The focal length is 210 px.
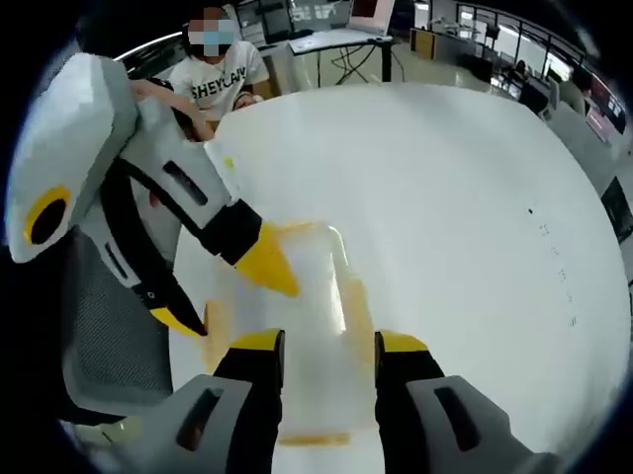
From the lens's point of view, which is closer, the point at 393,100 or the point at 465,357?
the point at 465,357

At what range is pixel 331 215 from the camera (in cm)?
26.2

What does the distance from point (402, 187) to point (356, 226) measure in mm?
92

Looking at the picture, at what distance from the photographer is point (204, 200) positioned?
0.082 metres

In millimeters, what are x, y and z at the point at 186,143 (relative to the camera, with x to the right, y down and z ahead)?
(-57, -40, 67)

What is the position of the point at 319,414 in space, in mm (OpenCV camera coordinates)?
(-4, 176, 157)

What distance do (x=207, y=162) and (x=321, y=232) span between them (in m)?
0.187

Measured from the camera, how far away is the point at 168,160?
0.066 m

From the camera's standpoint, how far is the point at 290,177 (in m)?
0.305

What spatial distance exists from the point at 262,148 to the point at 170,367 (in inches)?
16.23

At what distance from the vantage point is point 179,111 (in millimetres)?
79

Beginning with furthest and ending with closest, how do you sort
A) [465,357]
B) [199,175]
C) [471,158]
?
1. [471,158]
2. [465,357]
3. [199,175]

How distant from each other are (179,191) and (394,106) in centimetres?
47.6

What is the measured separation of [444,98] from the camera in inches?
16.08

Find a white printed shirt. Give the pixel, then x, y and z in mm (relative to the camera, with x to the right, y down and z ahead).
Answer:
[223,75], at (-402, -656, 567)

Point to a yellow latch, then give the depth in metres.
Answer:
[220, 318], 0.218 metres

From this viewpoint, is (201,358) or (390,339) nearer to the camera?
(390,339)

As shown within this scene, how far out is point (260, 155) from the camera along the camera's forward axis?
34.6cm

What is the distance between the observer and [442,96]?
0.416 meters
